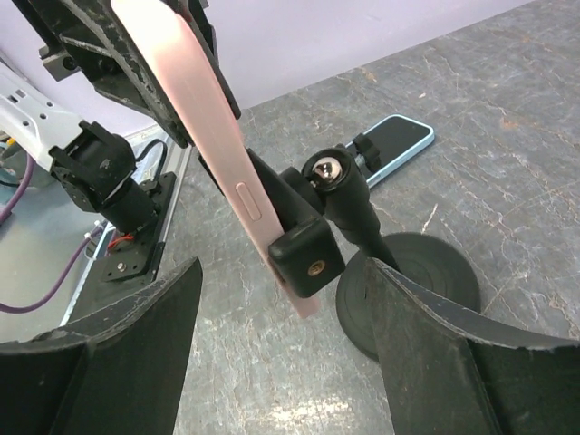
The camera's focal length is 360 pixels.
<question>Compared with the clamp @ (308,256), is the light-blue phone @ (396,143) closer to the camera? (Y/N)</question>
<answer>N.</answer>
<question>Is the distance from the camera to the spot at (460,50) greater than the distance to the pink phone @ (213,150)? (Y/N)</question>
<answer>Y.</answer>
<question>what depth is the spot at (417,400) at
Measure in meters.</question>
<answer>0.093 metres.</answer>
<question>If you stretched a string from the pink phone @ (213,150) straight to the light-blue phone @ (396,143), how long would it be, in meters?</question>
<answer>0.355 metres.</answer>
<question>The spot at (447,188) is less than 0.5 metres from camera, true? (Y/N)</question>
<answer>Y.</answer>
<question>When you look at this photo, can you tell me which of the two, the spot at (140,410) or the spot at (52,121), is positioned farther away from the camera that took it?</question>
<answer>The spot at (52,121).</answer>
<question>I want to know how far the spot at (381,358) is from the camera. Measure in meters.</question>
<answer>0.125 metres.</answer>
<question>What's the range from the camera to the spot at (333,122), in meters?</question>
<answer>0.513 metres.</answer>
